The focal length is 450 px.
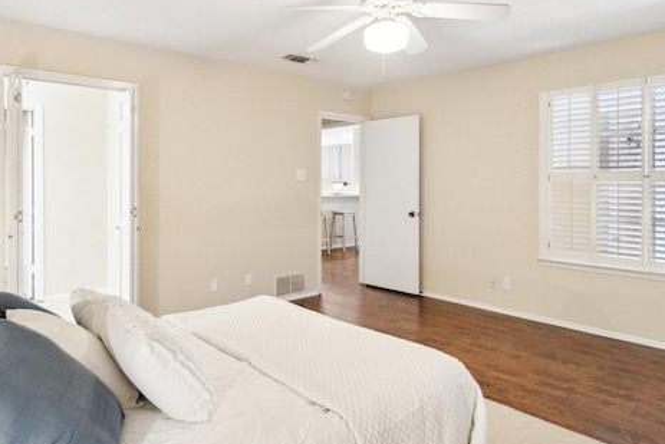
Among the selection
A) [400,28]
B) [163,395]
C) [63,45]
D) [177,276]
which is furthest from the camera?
[177,276]

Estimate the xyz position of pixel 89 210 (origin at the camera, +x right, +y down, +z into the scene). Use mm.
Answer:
(-2750, -131, 4941)

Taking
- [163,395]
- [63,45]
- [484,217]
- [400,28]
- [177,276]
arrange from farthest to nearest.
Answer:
[484,217], [177,276], [63,45], [400,28], [163,395]

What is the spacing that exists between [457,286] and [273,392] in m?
3.98

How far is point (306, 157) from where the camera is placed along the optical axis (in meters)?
5.19

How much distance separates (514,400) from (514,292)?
6.52 feet

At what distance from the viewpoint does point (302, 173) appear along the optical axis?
5.16 metres

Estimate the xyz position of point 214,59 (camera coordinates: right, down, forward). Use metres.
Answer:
(-1.16, -1.59, 4.29)

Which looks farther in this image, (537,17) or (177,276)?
(177,276)

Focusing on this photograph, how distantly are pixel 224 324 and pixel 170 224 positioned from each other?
2.15m

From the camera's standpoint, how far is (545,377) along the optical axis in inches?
128

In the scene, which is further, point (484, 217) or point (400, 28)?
point (484, 217)

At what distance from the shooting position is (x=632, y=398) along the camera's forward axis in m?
2.98

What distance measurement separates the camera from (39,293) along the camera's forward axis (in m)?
4.65

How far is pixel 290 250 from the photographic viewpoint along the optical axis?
16.8 feet

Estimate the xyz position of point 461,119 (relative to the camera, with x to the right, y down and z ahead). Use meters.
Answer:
(1.40, -1.12, 5.04)

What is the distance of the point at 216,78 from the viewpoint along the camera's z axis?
4.33m

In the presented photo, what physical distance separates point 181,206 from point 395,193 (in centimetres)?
260

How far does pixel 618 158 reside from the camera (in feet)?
13.2

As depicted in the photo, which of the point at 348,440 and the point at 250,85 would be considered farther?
the point at 250,85

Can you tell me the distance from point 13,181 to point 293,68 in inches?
111

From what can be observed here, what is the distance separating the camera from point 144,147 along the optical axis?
3.90m

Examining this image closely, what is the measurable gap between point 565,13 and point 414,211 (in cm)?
258
